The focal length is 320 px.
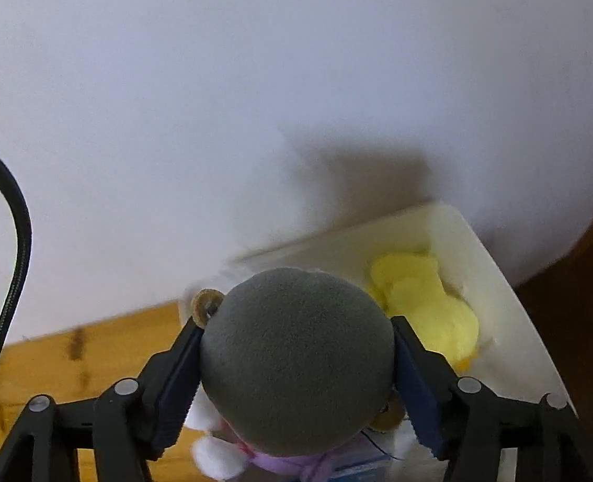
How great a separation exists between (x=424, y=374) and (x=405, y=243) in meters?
0.181

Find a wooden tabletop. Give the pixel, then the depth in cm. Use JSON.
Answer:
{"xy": [120, 360], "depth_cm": 27.6}

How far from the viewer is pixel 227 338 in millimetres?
90

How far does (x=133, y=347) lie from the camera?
0.285 m

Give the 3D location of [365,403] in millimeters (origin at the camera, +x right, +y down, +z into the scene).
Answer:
(20, 48, 85)

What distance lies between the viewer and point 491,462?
0.044 metres

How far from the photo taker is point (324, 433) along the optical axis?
8.1 centimetres

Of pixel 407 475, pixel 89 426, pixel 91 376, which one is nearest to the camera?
pixel 89 426

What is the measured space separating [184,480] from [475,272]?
303mm

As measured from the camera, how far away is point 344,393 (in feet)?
0.273

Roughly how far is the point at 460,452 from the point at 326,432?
4.2cm

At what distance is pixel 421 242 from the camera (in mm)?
247

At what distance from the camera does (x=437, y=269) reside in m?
0.244

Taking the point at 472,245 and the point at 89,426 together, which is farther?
the point at 472,245

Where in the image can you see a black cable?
(22, 257)

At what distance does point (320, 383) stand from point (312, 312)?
21mm

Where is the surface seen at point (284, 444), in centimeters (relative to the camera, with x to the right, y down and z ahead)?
(-0.3, 5.9, 8.1)

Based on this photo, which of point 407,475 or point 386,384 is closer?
point 386,384

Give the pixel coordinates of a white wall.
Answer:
(240, 98)

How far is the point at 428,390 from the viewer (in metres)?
0.072
